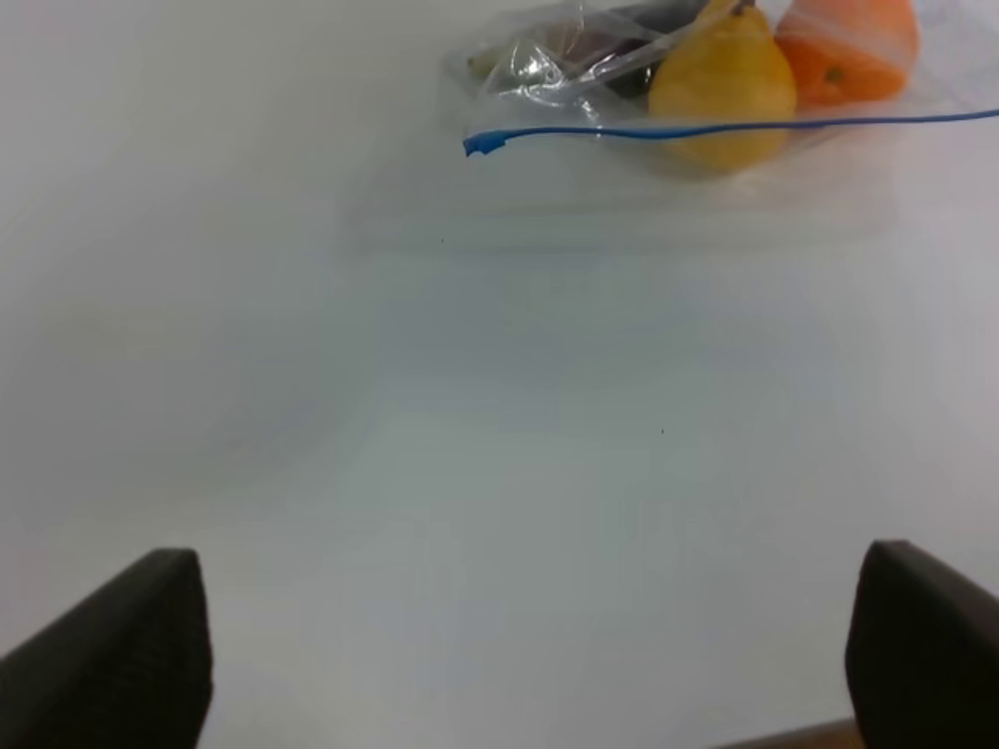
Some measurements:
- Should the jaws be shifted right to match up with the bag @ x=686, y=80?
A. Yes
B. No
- A
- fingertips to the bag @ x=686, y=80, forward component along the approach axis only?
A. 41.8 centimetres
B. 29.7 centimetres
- A
